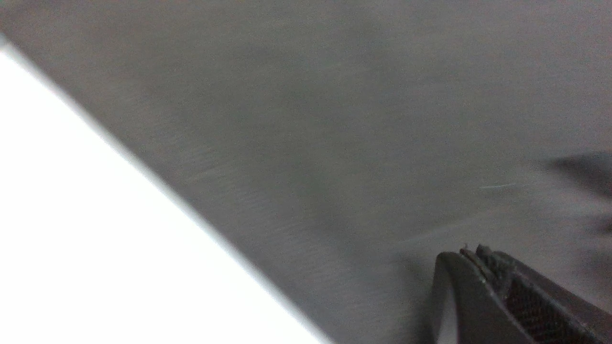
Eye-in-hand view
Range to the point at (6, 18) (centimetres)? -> 23.0 centimetres.
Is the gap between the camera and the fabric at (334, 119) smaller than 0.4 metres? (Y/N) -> Y.
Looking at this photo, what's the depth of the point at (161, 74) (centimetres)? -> 21.2 centimetres.
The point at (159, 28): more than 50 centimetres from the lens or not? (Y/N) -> N.
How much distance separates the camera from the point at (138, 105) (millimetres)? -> 211 millimetres.
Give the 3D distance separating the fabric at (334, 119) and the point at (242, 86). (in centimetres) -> 4.7 centimetres.
